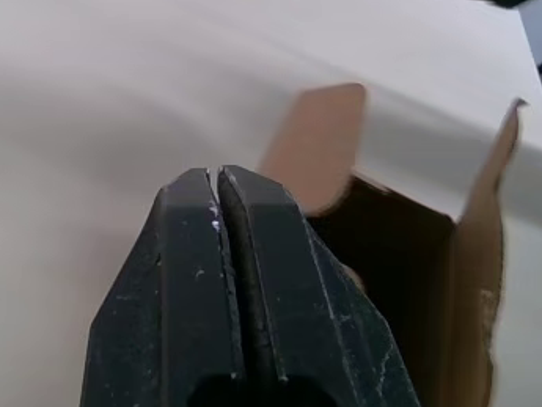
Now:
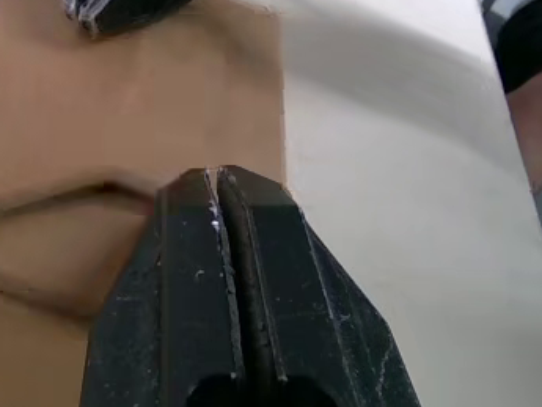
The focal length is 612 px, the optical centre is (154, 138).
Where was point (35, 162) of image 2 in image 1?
hidden
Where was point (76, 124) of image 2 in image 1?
hidden
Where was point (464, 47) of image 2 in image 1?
[536, 144]
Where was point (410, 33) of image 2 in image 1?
[486, 137]
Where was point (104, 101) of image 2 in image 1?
hidden
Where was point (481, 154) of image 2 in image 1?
out of view
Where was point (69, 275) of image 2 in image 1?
hidden
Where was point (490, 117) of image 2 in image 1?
out of view
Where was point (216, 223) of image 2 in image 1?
on the gripper
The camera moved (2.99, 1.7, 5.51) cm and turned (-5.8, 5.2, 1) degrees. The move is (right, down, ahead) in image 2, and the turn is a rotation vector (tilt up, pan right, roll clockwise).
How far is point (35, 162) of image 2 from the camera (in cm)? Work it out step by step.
Match in image 1: hidden, so can't triangulate
Depth ≈ 10.0 cm
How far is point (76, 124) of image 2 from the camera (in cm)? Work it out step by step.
Match in image 1: hidden, so can't triangulate
Depth ≈ 10.9 cm
